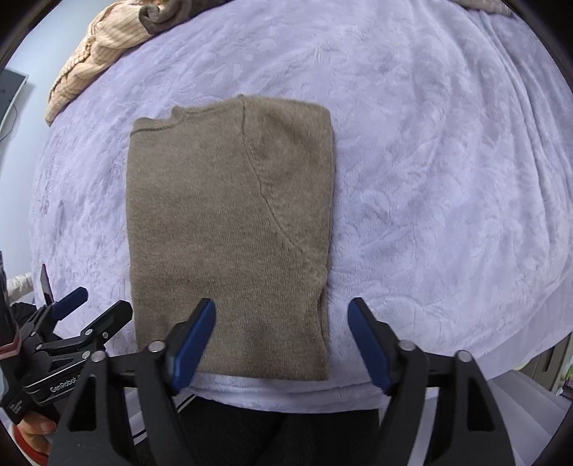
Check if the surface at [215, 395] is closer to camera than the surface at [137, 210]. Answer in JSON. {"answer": false}
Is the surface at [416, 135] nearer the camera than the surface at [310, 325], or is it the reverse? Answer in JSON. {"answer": "surface at [310, 325]"}
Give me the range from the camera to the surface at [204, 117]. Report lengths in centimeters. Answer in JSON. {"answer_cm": 20.7}
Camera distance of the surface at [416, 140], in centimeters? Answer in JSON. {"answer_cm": 18.4}
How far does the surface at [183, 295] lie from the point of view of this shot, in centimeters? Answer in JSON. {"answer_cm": 18.7}
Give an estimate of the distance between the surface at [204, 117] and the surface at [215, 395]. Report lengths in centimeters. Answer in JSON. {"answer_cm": 34.0}
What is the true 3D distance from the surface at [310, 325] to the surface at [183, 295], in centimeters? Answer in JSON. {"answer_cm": 11.7}
